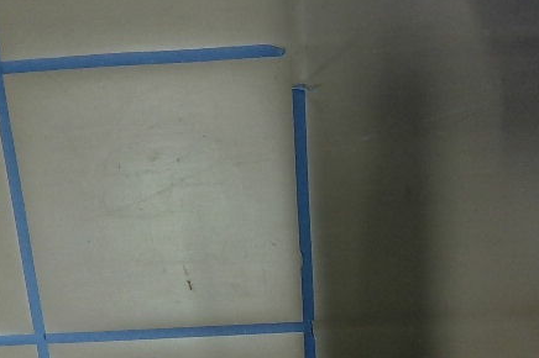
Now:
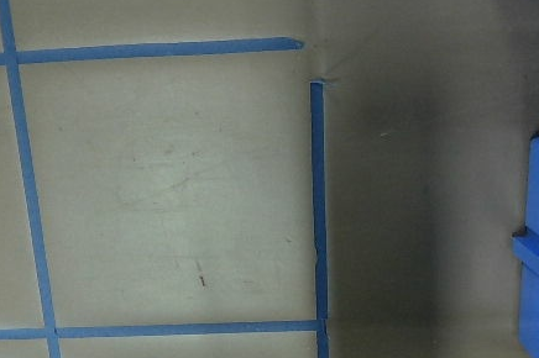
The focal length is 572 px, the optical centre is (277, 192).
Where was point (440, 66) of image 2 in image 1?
[420, 70]
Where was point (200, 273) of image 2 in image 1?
[188, 277]
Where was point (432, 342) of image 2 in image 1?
[416, 341]
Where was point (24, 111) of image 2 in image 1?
[9, 120]
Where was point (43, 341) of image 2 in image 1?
[33, 347]
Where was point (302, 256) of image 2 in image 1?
[287, 259]
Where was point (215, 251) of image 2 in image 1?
[202, 255]
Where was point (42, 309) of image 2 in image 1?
[31, 315]
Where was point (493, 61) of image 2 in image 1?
[472, 65]
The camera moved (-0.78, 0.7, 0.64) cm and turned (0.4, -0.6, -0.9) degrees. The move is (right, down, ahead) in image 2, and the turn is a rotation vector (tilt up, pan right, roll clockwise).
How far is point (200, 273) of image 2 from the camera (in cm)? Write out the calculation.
Match in image 1: (188, 277)
Lens distortion: small
Without the rotation = (188, 277) rotated by (-0.4, 0.6, 0.9) degrees = (193, 280)
Parallax in x = 193 - 200 = -7 px, too small to triangulate
Depth by eye: about 48.9 cm
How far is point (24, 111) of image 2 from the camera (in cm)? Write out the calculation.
Match in image 1: (9, 120)
Lens distortion: small
Without the rotation = (9, 120) rotated by (-0.4, 0.6, 0.9) degrees = (18, 120)
Parallax in y = 120 - 111 = 9 px, too small to triangulate
Depth by eye: about 46.2 cm
